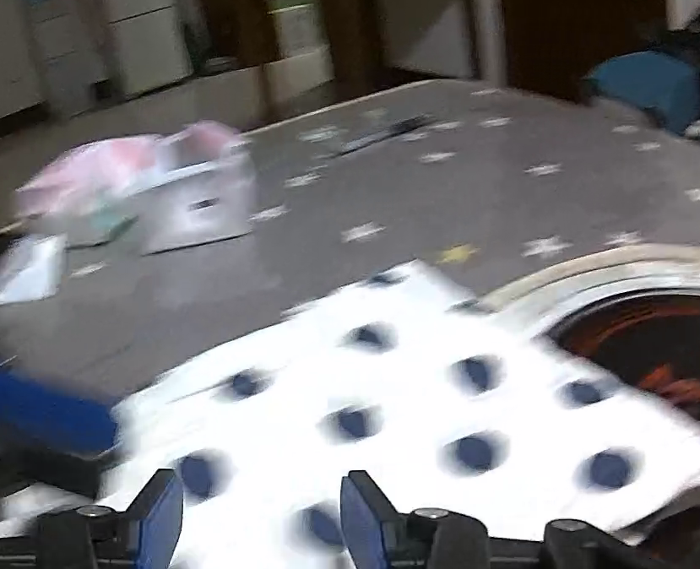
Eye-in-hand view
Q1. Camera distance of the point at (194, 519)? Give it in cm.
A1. 19.9 cm

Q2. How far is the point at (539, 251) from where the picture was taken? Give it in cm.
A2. 40.6 cm

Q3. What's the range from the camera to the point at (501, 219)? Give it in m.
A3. 0.450 m

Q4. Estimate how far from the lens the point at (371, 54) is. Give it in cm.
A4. 335.9 cm

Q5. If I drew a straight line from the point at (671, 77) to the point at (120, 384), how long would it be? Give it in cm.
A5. 147.2 cm

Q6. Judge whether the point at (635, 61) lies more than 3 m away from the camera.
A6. no

